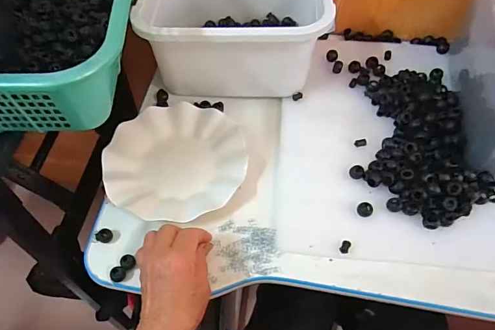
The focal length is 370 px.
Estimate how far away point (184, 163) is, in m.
0.47
